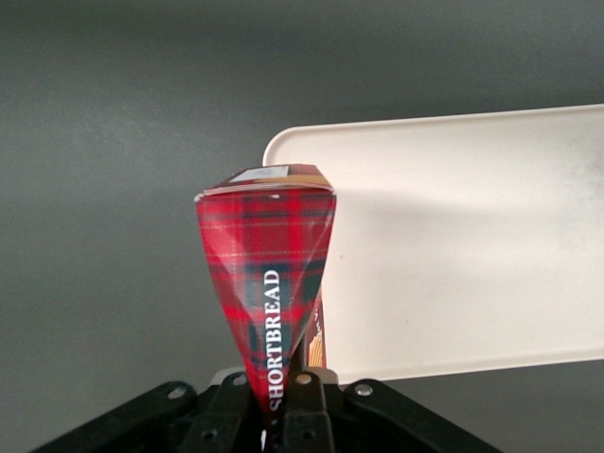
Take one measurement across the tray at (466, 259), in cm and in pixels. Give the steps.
True size: about 26.8 cm
Edge pixels: (432, 118), (451, 373)
Size in the image = sqrt((451 - 432)^2 + (373 - 118)^2) = 256 px
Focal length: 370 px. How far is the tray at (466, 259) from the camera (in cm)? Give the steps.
Distance from the camera = focal length * true size / size in the image = 370 * 26.8 / 256 = 38.7 cm
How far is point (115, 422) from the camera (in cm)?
9.6
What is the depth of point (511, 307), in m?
0.383
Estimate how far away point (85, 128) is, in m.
0.338
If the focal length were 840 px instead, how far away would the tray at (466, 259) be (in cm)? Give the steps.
Distance from the camera = focal length * true size / size in the image = 840 * 26.8 / 256 = 87.9 cm
